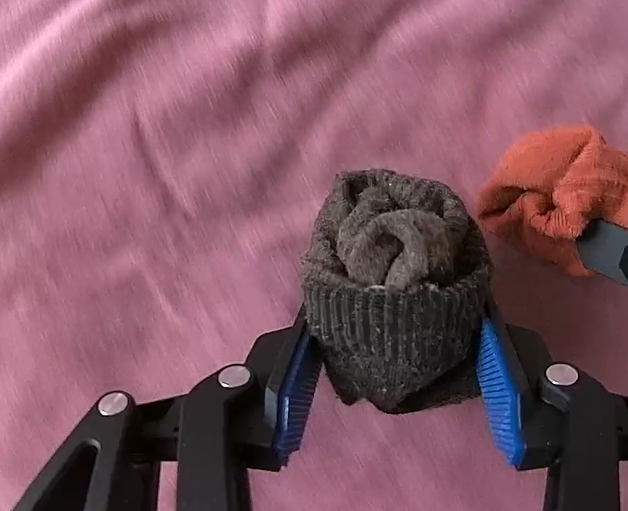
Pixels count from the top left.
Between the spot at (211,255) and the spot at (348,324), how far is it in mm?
They're about 63 millimeters apart.
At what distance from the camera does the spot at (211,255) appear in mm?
138 millimeters or so.
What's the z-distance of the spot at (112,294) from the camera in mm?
Close to 133 millimeters.
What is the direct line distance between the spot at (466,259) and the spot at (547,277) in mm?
It's about 84 millimeters.
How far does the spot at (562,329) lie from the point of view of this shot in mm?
The camera is 158 millimeters from the spot at (562,329).
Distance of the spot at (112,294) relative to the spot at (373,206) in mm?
Estimated: 94 millimeters.
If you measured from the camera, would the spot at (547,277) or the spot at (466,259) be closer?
Should be the spot at (466,259).
